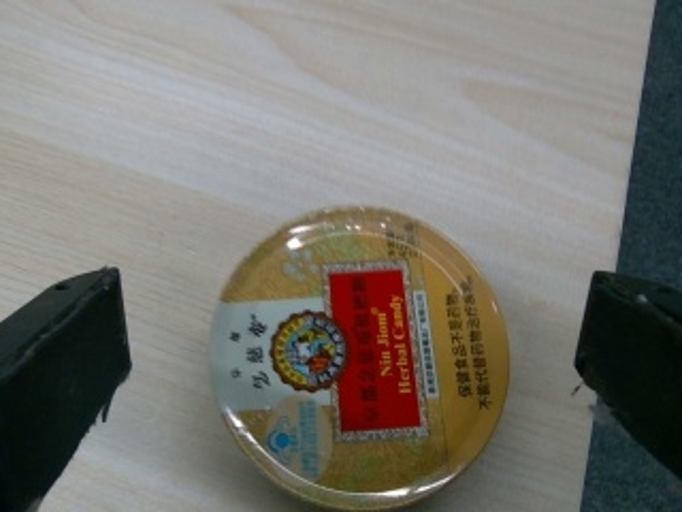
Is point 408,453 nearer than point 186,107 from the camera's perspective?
Yes

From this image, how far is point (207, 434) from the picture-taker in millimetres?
121

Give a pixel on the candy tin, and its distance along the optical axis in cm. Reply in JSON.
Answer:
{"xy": [359, 357], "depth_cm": 10.7}

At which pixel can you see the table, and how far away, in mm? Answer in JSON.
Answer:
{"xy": [122, 137], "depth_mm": 143}

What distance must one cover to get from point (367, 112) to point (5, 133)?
117mm

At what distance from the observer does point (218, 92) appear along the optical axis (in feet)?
0.495

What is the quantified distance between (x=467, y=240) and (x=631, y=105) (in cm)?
7.7

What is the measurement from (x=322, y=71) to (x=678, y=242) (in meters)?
0.883

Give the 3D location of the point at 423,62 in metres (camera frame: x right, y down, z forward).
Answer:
(0.028, -0.066, 0.160)

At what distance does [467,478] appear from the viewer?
12.4 centimetres

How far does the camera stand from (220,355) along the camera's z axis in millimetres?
105

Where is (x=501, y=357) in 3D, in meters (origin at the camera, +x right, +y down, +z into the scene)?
(0.037, 0.023, 0.110)

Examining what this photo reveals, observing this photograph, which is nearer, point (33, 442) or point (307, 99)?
point (33, 442)

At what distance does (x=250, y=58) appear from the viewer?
15.5 cm

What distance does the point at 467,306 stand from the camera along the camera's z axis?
0.113m

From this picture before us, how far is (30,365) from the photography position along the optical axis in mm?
59

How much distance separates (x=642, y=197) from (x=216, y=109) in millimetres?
898

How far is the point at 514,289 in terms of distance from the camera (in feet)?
0.460

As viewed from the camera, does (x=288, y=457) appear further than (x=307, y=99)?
No
